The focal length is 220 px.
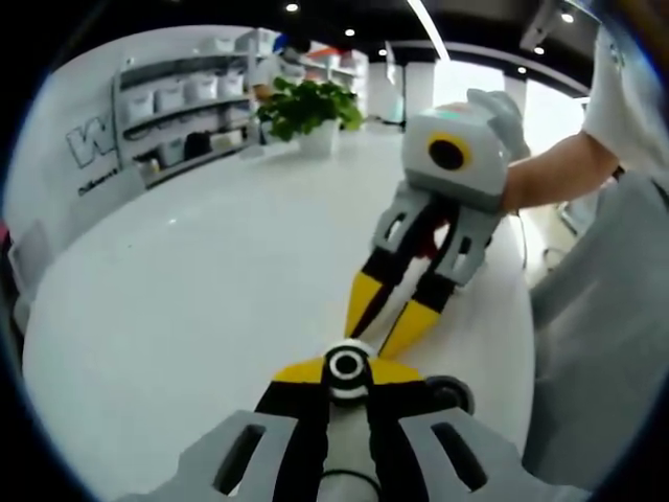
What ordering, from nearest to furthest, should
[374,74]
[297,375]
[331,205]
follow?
1. [297,375]
2. [331,205]
3. [374,74]

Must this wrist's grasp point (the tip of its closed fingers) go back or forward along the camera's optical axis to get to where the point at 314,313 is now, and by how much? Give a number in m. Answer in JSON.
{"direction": "forward", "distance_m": 0.064}

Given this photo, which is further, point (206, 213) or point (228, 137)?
point (228, 137)

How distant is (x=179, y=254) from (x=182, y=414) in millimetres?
228

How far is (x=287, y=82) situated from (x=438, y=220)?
0.762 meters

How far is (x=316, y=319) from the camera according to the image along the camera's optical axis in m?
0.174

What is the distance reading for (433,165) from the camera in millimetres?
125

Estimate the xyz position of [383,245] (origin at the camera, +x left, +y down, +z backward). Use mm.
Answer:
(-29, -8, -154)

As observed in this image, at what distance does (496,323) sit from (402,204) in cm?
13.5

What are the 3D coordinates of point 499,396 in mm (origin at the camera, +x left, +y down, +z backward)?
(-112, 100, -104)

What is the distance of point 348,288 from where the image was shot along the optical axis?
0.665ft

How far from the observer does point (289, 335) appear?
6.35 inches

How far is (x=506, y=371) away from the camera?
11.8 cm

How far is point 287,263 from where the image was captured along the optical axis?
0.234 meters

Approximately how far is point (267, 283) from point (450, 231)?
0.169 metres

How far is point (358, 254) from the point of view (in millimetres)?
243

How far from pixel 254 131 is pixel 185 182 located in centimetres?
225.3

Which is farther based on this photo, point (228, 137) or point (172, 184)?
point (228, 137)

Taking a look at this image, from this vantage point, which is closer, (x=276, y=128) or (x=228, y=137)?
(x=276, y=128)

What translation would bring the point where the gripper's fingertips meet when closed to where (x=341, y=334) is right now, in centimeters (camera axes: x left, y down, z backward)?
(0.4, 0.0, -4.6)

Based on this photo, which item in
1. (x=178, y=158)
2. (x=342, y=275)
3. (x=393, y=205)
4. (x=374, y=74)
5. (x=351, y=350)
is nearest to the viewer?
(x=351, y=350)

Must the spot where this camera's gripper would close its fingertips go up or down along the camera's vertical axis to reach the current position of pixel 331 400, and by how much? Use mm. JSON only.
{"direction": "down", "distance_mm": 20}

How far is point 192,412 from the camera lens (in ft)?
0.326

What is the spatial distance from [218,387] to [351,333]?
105 mm

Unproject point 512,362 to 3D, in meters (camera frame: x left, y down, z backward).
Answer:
(-0.137, 0.085, -0.123)

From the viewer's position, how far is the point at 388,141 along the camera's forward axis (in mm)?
1059

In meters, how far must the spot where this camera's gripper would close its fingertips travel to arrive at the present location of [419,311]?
0.053
